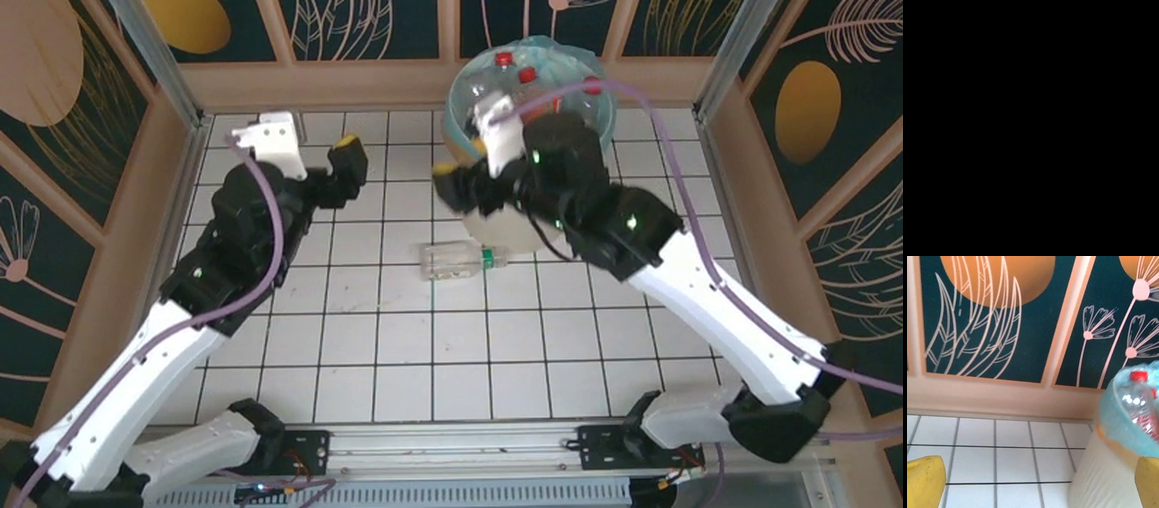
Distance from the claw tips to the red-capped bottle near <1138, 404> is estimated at 0.312 m.
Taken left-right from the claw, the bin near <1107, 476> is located 0.102 m right.
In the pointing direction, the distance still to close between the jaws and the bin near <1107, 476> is 0.173 m.
